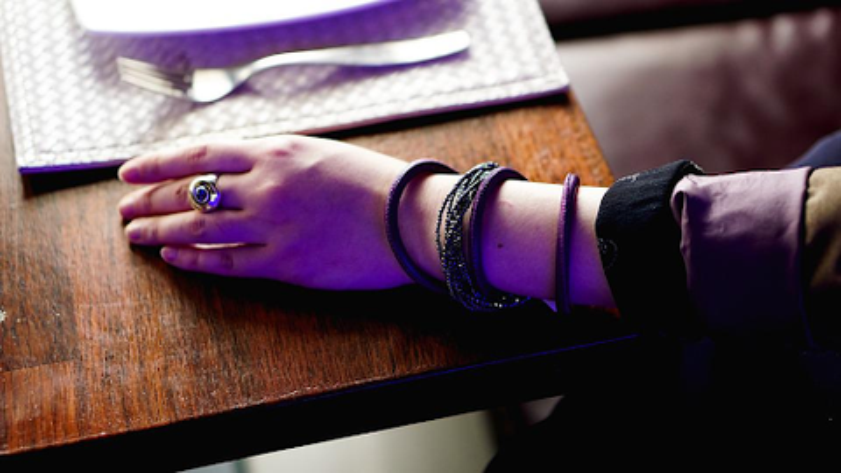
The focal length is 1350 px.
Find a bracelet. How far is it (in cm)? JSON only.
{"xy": [456, 246], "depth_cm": 67.9}
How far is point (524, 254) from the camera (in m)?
0.685
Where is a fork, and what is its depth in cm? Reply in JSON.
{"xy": [244, 72], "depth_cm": 77.1}
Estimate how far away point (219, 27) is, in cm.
78.1
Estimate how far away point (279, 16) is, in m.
0.790
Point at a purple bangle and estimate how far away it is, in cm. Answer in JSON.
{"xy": [565, 242], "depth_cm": 67.3}
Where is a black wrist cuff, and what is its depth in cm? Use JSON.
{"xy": [647, 251], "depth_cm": 64.8}
